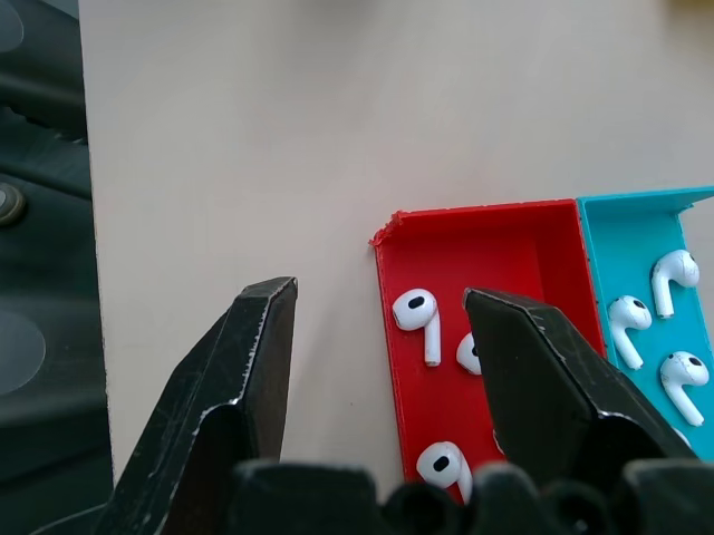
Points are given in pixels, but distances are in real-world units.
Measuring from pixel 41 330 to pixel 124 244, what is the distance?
21.8cm

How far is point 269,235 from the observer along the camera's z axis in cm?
16.7

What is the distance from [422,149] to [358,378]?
9.6 centimetres

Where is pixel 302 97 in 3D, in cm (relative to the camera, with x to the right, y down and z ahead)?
(-1.9, -7.0, 18.1)

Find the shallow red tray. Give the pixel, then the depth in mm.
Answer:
(468,239), 179 mm

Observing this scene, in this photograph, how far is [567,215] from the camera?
0.524 feet

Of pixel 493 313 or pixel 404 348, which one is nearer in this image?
pixel 493 313

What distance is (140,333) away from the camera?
15.5cm

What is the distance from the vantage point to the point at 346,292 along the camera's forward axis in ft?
0.55

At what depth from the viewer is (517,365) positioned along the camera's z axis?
7.9cm

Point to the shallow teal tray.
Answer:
(624, 217)

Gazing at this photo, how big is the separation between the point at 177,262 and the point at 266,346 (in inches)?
4.16

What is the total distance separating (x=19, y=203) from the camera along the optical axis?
0.85 m

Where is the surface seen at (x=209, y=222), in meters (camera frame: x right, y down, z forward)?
(-0.053, -0.017, 0.166)

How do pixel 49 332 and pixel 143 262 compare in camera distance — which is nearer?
pixel 143 262

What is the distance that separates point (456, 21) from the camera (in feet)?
0.65

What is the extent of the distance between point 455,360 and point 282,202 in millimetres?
91

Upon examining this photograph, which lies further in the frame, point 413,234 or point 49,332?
point 49,332

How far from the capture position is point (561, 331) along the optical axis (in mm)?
73
